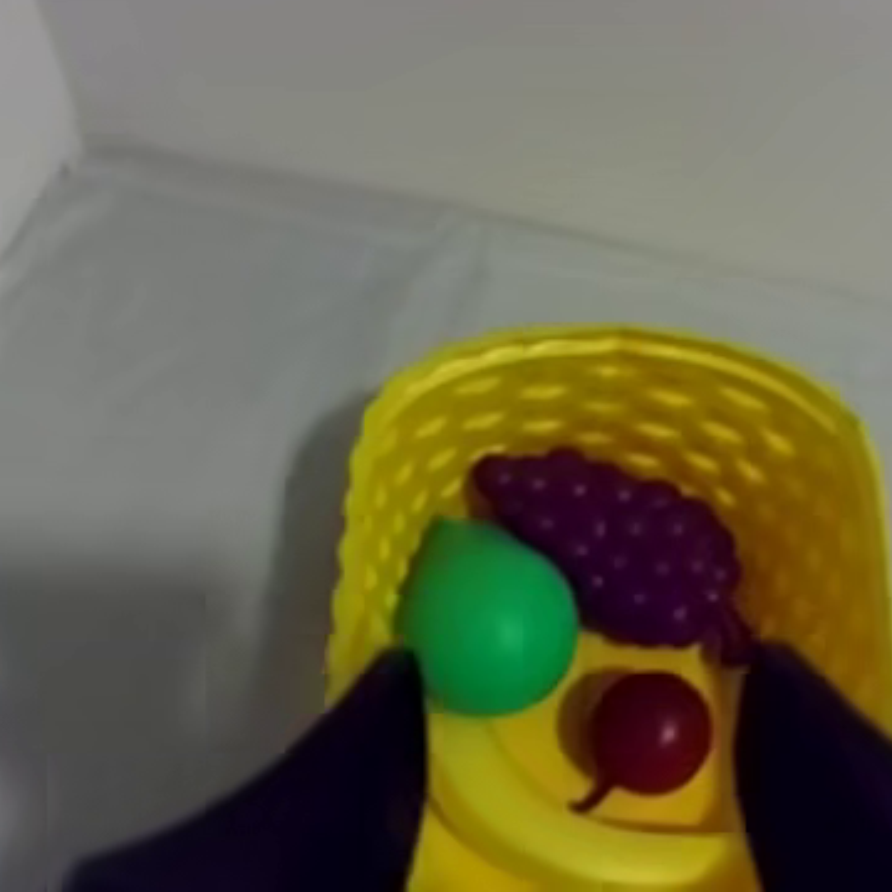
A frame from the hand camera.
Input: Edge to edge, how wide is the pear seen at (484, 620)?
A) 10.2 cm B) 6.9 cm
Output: B
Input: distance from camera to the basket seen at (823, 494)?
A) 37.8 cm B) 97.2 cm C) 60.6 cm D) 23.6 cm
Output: A
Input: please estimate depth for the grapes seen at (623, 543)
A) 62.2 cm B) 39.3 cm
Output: B
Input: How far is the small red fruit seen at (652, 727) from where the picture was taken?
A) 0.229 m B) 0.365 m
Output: B
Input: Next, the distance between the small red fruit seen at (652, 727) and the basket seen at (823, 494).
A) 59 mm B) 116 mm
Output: B
